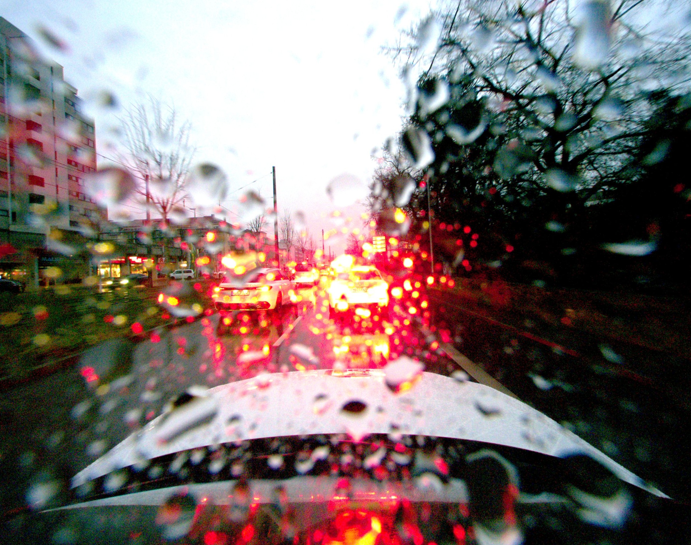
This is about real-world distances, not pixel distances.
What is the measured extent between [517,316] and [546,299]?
3.21ft

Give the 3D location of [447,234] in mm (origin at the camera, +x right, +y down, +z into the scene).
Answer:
(4817, -1805, 13278)

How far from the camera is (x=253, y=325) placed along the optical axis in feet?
25.4

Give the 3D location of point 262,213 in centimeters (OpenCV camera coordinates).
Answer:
(-559, -394, 1881)

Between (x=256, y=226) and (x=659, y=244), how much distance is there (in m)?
18.4

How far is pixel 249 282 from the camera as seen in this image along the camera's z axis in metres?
7.89

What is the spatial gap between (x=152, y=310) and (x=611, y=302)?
12194 mm

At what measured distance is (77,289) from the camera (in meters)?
33.9

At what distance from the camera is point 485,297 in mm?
9406

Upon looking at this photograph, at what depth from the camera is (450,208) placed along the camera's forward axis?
13.3 meters

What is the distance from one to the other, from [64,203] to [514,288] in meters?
66.0

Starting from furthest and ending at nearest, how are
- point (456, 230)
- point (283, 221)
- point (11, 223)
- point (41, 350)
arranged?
point (11, 223), point (283, 221), point (456, 230), point (41, 350)

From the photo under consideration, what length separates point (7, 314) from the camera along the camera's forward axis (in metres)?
9.91

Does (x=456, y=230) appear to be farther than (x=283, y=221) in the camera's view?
No

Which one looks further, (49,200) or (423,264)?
(49,200)

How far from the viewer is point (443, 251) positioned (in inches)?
728

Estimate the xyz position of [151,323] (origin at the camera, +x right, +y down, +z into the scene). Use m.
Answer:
(-4.79, 1.24, 6.95)

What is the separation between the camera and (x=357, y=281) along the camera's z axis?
799 centimetres

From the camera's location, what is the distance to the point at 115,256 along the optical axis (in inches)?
1532

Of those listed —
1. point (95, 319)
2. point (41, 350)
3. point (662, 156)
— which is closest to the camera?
point (662, 156)

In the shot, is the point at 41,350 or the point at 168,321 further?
the point at 168,321

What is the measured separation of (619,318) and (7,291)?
135 feet

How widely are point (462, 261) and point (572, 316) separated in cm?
798
